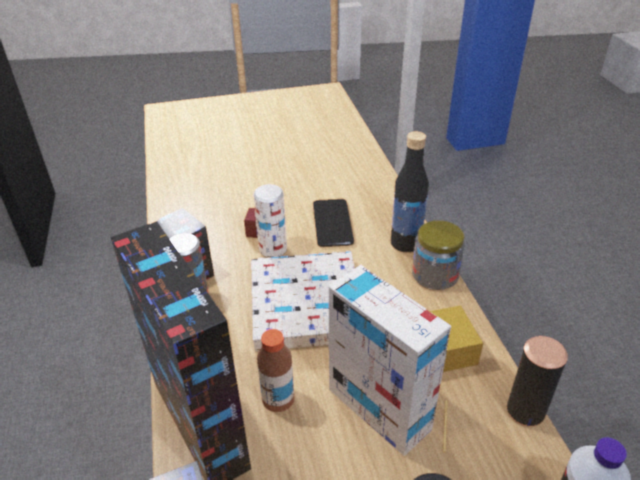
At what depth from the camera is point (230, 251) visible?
1130mm

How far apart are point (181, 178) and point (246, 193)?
0.534ft

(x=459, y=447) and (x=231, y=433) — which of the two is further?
(x=459, y=447)

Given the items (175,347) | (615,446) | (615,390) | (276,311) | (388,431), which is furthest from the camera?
(615,390)

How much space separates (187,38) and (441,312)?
3.54 meters

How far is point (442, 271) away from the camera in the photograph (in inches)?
39.64

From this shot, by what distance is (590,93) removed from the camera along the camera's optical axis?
3.46m

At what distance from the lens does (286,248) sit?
1121 millimetres

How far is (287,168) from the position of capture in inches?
53.32

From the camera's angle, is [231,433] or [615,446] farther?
[231,433]

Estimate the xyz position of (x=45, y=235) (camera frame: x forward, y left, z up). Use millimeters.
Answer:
(2452, 1129, 19)

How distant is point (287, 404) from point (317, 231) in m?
0.40

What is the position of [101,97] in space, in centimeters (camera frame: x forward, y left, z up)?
(350.3, 128.4, 83.7)

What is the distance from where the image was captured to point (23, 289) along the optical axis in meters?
2.24

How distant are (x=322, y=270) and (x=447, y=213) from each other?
163.7 centimetres

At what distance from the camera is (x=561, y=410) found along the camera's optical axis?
5.908 ft

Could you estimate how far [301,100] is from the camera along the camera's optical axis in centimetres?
161.9
